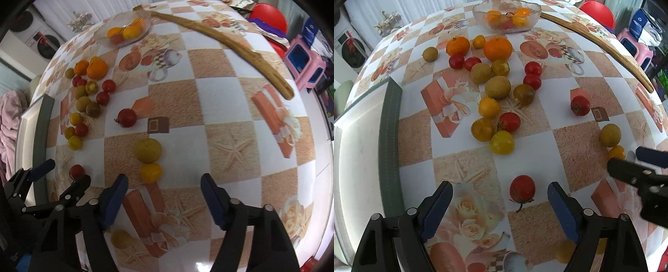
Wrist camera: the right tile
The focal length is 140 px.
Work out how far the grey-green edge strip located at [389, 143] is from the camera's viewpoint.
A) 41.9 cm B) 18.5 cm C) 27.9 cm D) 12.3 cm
D) 12.3 cm
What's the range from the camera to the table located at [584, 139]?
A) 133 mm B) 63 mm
A) 133 mm
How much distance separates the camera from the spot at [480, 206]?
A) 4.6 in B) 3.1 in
A) 4.6 in
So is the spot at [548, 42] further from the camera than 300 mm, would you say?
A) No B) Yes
A) No
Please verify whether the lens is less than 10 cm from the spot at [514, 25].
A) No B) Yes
A) No
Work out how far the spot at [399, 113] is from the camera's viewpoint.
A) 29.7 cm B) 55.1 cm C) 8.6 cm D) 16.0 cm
D) 16.0 cm
